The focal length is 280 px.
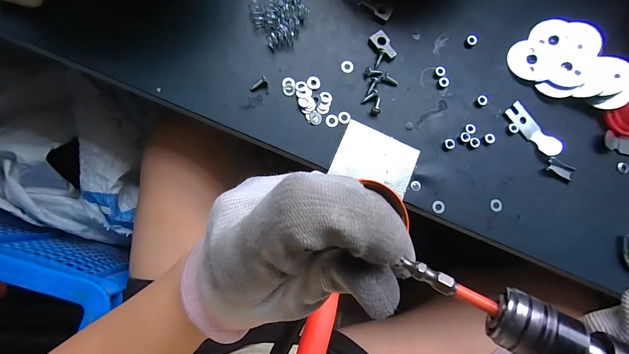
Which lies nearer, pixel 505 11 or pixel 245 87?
pixel 245 87

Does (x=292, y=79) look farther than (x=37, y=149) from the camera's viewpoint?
No

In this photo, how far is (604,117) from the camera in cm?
29.4

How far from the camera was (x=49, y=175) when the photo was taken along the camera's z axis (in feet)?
1.34

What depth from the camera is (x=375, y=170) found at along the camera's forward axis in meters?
0.26

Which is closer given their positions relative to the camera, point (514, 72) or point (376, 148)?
point (376, 148)

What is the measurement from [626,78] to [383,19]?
247mm

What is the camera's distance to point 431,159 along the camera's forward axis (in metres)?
0.28

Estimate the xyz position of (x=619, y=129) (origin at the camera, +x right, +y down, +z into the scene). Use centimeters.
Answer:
(31.5, -4.9, 29.1)

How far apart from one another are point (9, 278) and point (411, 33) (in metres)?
0.49

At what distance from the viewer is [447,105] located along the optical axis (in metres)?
0.29

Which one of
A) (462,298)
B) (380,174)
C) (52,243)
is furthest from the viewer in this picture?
(52,243)

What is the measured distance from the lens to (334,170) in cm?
25.9

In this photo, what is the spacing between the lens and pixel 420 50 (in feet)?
0.96

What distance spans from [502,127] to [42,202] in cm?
62.5

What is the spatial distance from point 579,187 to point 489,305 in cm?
29.0

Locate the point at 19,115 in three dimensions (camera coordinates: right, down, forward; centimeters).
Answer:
(-41.8, -8.7, 39.9)

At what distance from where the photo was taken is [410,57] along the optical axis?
0.947 ft

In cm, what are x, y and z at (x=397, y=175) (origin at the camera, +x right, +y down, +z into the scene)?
(7.8, -0.2, 26.5)

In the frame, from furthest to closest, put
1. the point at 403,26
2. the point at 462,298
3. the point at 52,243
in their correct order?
1. the point at 52,243
2. the point at 403,26
3. the point at 462,298

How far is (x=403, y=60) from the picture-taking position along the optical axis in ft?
0.94

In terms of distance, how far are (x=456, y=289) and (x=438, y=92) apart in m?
0.24

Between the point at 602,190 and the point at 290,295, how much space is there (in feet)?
1.19
